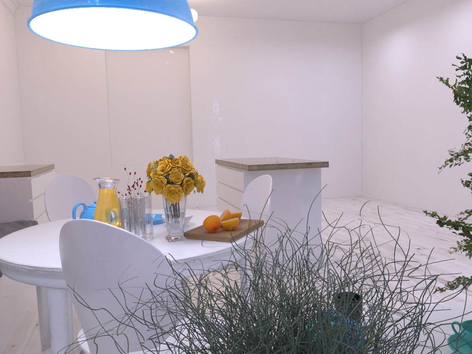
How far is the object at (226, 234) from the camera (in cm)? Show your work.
Opposite edges: (184, 236), (264, 223)
Real span ~ 35.3 cm
Span in the image = sqrt((264 - 184)**2 + (236 - 223)**2) = 81 px
Focal length ~ 410 px
Depth = focal length * real span / span in the image = 410 * 35.3 / 81 = 178.7 cm
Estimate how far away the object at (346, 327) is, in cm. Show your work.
Opposite edges: (323, 319), (360, 319)
Real span ~ 7.3 cm
Span in the image = 360 - 323 = 37 px
Depth = focal length * real span / span in the image = 410 * 7.3 / 37 = 80.9 cm
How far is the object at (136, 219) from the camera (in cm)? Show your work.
Opposite edges: (145, 193), (145, 239)
Real span ~ 18.5 cm
Span in the image = 239 - 193 = 46 px
Depth = focal length * real span / span in the image = 410 * 18.5 / 46 = 164.9 cm
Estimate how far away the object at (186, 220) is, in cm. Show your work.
Opposite edges: (162, 218), (192, 216)
Real span ~ 14.4 cm
Span in the image = sqrt((192 - 162)**2 + (218 - 216)**2) = 30 px
Depth = focal length * real span / span in the image = 410 * 14.4 / 30 = 196.8 cm
